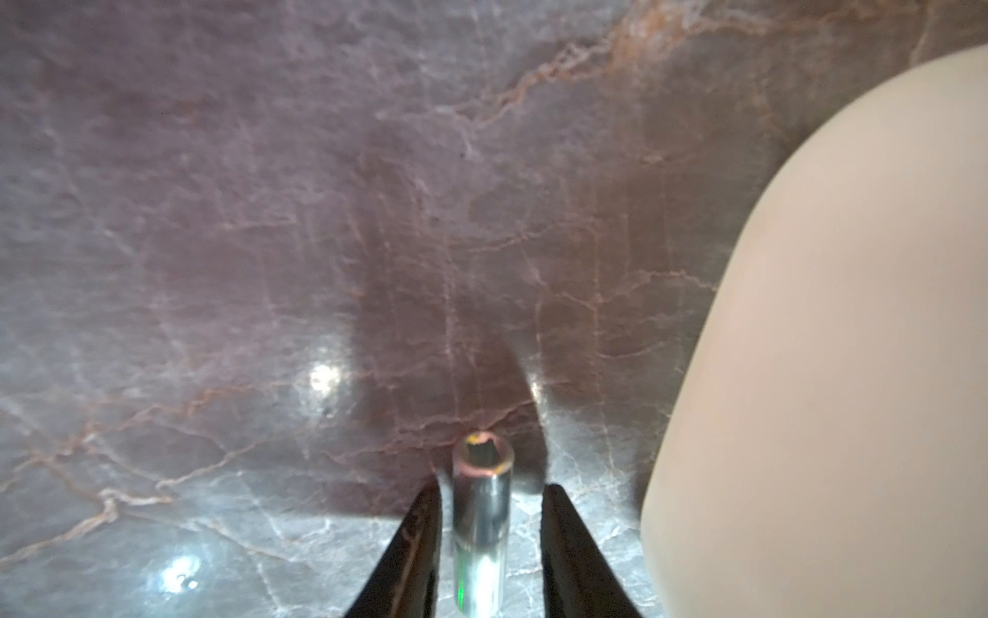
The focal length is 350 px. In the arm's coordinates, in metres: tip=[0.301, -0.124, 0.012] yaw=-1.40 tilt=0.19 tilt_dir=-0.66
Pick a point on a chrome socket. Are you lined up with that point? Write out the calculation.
Chrome socket: pixel (482, 514)
Going straight down, the gripper lands at: (490, 502)
Offset right in the picture ~ -0.003 m
Offset up in the picture ~ 0.001 m
Picture right, in the arm's axes = (cos(yaw), sin(yaw)) = (cos(-1.40), sin(-1.40)) = (0.170, -0.985)
Picture up, in the arm's axes = (-sin(yaw), cos(yaw)) = (0.985, 0.170)
Move = offset right * picture right + offset up * picture up = -0.003 * (0.170, -0.985) + 0.001 * (0.985, 0.170) = (0.000, 0.003) m
Goal = tip + move = (0.301, -0.124) + (0.000, 0.003) = (0.301, -0.121) m
Distance to move = sqrt(0.000**2 + 0.003**2) = 0.003 m
Lined up (within 0.02 m)? 0.003 < 0.02, so yes
